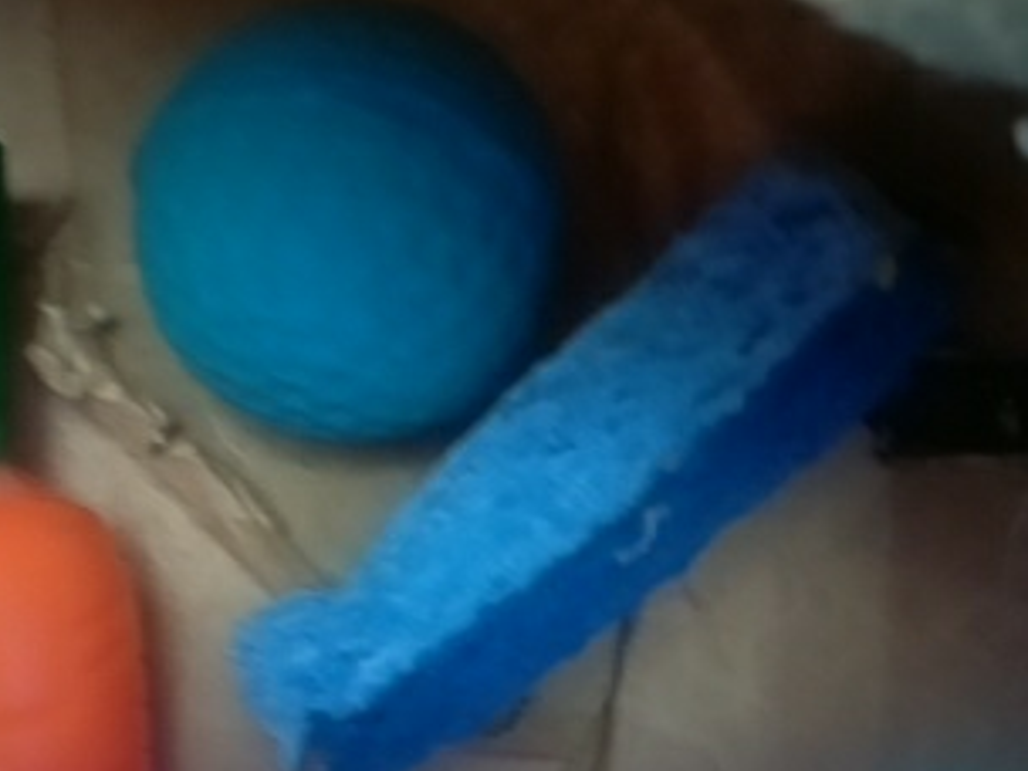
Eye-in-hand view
* **the rectangular bright-blue foam sponge width estimate:** 2.1 cm.
* **the rectangular bright-blue foam sponge major axis length:** 7.0 cm.
